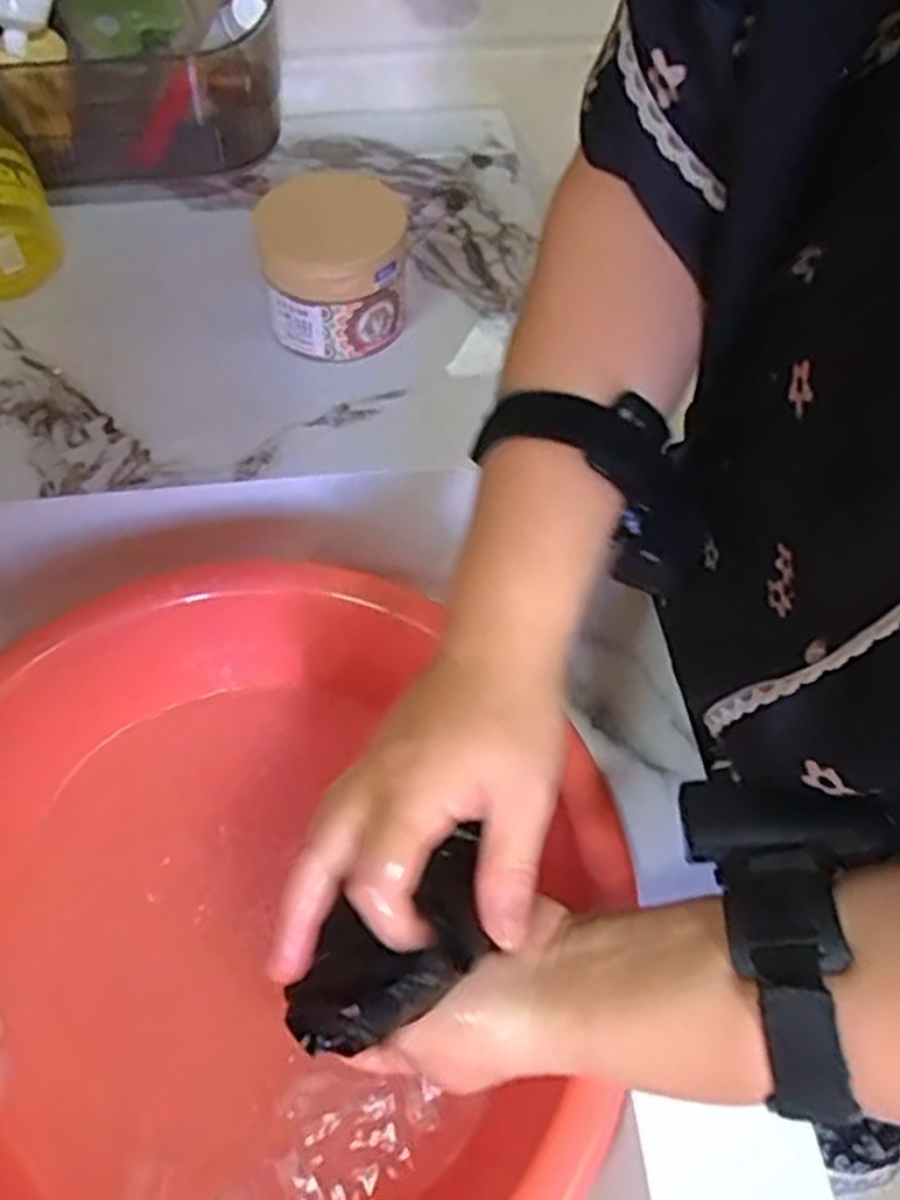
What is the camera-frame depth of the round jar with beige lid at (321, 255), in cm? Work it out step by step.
Edge pixels: (330, 170), (330, 362)
Physical size parallel to the image plane ≈ 12.7 cm
Size in pixels = 362 - 170 = 192 px
Focal length ≈ 880 px
Distance = focal length * physical size / size in pixels = 880 * 12.7 / 192 = 58.2 cm
